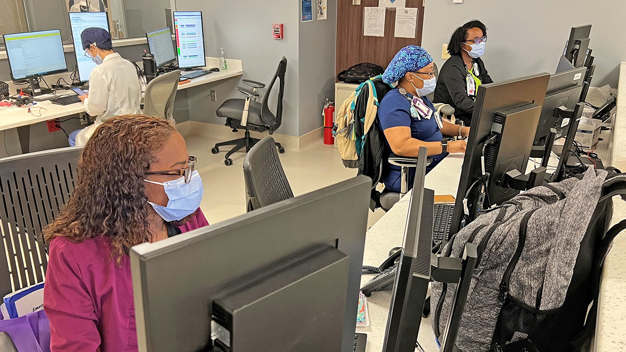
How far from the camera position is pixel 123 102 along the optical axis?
328cm

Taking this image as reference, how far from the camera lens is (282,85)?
4.42 meters

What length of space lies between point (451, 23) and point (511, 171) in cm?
277

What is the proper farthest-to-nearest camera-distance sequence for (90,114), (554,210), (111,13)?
(111,13), (90,114), (554,210)

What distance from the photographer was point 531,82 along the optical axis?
1.52 m

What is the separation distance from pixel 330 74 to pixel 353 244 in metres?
4.57

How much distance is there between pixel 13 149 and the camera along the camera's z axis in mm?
3701

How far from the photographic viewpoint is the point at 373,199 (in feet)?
8.55

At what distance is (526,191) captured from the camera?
1.33 meters

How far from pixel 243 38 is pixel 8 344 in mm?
4028

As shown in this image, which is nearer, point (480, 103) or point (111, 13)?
point (480, 103)

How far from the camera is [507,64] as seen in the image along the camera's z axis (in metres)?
3.89

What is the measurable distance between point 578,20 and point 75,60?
13.2 feet

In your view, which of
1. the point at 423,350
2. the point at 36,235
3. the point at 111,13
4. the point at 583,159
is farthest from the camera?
the point at 111,13

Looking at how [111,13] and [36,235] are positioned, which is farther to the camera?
[111,13]

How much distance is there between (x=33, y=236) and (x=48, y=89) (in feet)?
9.00

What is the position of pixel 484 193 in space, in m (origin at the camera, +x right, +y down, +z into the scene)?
(0.53, 0.05, 1.49)

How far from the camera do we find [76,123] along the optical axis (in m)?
4.18

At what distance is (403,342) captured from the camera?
2.47ft

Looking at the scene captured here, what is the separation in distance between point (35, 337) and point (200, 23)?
396 cm

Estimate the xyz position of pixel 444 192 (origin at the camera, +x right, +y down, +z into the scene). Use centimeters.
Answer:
(58, 7, 215)

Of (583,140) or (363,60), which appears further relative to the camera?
(363,60)

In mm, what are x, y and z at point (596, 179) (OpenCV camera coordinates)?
(588, 6, 1002)
